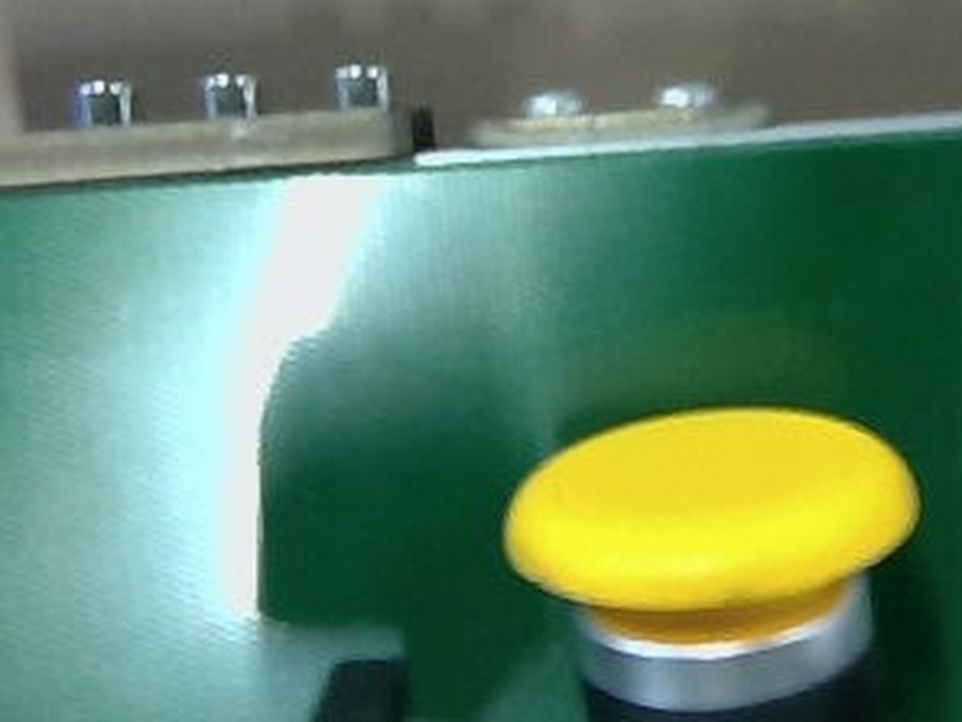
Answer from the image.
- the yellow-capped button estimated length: 1.7 inches
